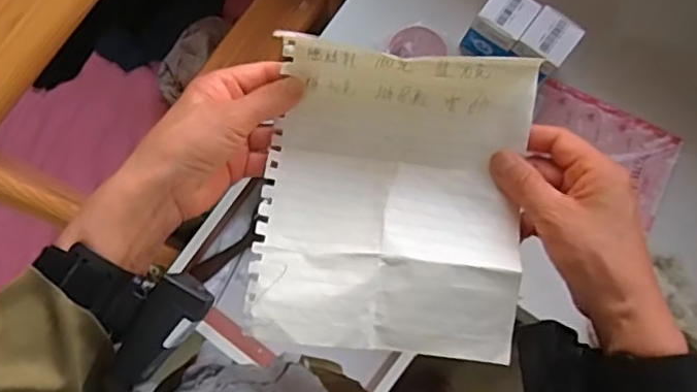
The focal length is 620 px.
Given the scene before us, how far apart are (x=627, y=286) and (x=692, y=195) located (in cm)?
39.5

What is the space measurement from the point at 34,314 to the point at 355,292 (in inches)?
7.31

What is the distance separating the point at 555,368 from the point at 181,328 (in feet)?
0.71

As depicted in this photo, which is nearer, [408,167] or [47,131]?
[408,167]

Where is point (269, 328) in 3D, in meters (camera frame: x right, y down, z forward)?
(-0.051, 0.084, 0.393)

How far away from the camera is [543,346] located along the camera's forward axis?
38.1 cm

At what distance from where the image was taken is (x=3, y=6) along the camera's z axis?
0.46 m

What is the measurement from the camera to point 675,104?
732 mm

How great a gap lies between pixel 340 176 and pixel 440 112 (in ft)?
0.26

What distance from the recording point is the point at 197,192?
0.38 meters

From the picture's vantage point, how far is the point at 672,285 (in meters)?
0.63

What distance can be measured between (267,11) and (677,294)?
525mm

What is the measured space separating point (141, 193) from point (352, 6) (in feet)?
1.32

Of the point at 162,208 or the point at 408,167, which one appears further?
the point at 408,167

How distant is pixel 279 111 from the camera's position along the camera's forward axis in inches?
15.72

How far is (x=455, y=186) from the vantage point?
41.6 cm

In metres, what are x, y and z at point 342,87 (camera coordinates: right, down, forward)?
(-0.005, -0.074, 0.416)

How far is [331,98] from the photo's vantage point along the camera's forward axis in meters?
0.42

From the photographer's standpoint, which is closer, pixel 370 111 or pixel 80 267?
pixel 80 267

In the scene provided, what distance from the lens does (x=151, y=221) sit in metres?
0.36

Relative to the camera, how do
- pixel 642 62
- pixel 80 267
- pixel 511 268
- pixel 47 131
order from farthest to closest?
pixel 47 131
pixel 642 62
pixel 511 268
pixel 80 267

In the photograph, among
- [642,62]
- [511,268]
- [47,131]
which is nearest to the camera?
[511,268]

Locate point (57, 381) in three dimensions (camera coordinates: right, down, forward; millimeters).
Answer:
(-158, 100, 329)
